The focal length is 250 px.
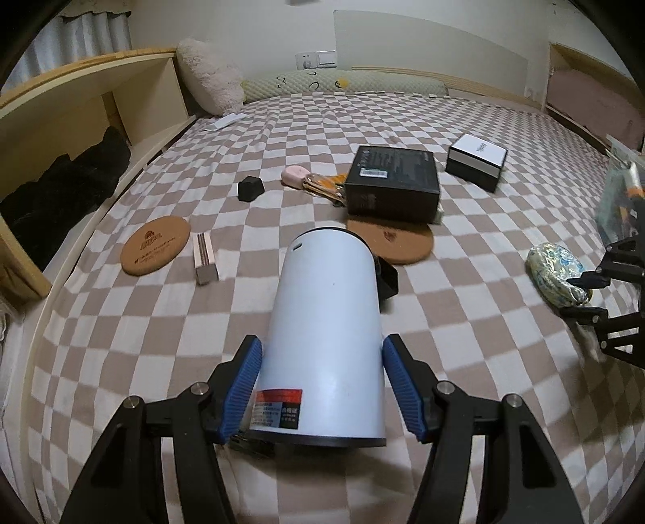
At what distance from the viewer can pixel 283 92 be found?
2.414 ft

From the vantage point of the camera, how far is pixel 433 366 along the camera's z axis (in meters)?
0.15

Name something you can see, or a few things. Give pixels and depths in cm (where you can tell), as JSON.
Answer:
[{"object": "wooden shelf", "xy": [81, 120]}, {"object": "small wooden block", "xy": [203, 256], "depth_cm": 20.3}, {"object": "clear plastic container", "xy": [619, 193]}, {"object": "black box", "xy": [393, 184], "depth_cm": 23.0}, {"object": "white cylinder bottle", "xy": [326, 338], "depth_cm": 10.0}, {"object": "black-and-white box", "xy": [477, 159], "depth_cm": 29.4}]

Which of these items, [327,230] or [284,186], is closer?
[327,230]

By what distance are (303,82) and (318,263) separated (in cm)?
94.6

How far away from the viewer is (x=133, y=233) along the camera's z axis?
0.25 metres

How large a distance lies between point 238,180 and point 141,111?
2.090 ft

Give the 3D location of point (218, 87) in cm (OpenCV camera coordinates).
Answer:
(-31.7, -59.0, 55.6)

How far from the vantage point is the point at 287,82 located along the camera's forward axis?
720 mm

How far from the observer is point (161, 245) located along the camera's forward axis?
0.764 ft

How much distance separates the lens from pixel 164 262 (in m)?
0.22

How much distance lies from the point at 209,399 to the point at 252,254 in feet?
0.59

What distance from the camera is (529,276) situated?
0.20 metres

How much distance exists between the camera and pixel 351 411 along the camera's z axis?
0.08 m

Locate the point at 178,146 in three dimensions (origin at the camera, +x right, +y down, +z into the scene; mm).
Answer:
(-343, -315, 470)

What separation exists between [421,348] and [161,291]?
0.23 meters

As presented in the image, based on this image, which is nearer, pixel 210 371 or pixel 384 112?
pixel 210 371
